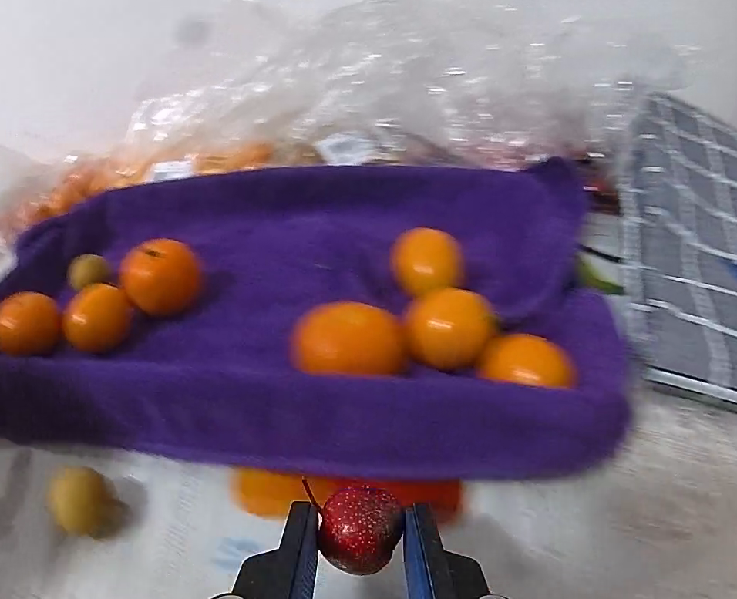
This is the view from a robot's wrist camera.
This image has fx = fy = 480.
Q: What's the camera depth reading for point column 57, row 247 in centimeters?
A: ~28.7 cm
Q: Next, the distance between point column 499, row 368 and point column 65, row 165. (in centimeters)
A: ~45.4 cm
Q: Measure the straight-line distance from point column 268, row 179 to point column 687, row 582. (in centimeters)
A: ~32.4 cm
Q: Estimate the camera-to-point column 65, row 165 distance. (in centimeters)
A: ~39.8 cm
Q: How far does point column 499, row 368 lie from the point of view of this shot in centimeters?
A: ~16.0 cm
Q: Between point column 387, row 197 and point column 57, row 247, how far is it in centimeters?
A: ~23.3 cm
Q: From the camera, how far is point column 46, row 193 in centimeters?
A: ~37.4 cm
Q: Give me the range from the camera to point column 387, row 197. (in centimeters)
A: ~30.9 cm
